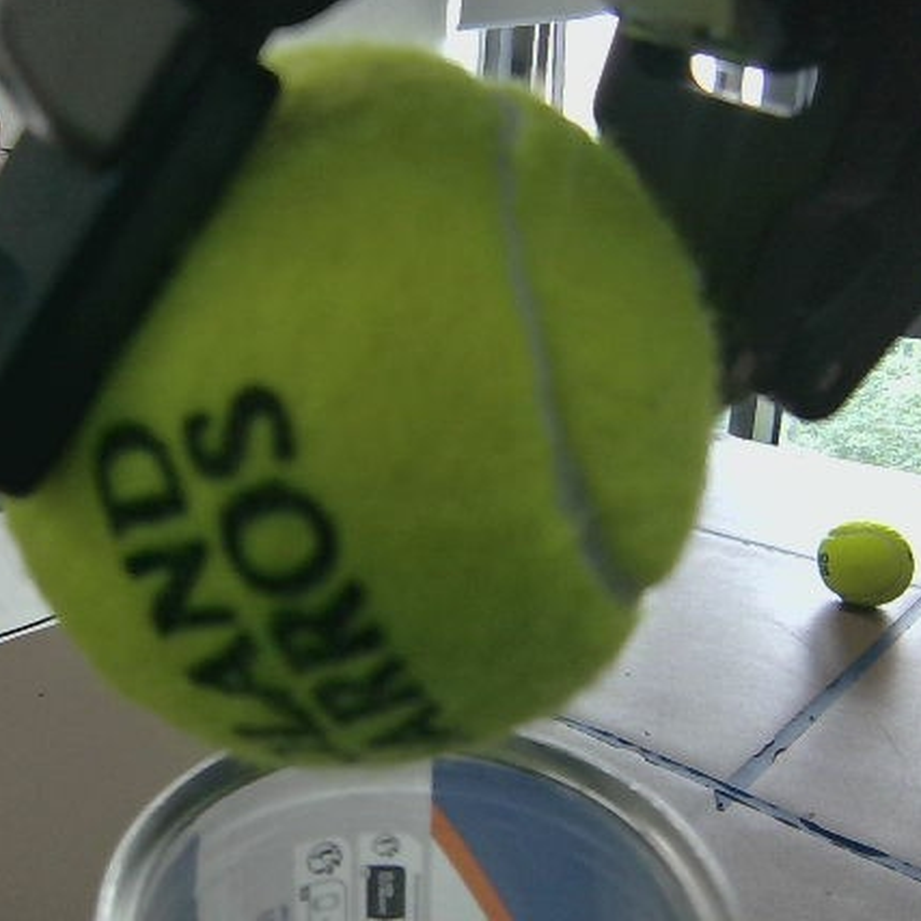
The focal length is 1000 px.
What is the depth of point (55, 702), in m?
0.588
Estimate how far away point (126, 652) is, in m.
0.100
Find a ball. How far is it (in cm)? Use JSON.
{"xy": [372, 495], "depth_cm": 8.8}
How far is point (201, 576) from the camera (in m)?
0.093
